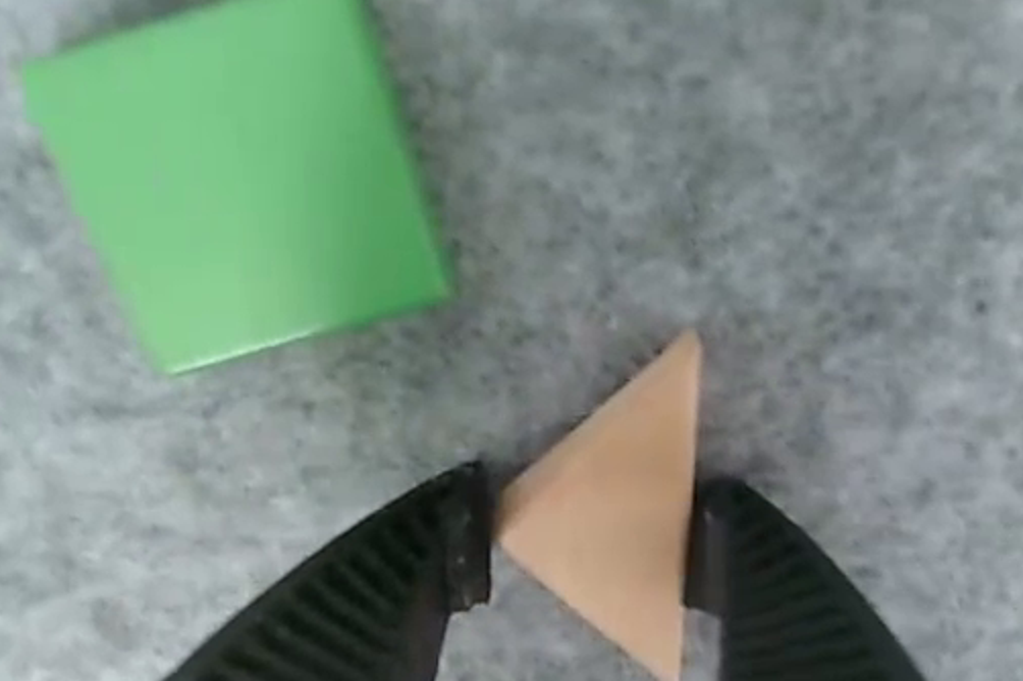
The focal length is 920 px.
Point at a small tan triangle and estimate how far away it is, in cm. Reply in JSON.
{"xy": [608, 496], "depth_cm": 11.4}
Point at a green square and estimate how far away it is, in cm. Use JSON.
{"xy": [235, 164], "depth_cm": 9.8}
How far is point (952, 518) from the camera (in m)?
0.12
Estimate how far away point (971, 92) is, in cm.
10.3
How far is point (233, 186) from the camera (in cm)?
9.9
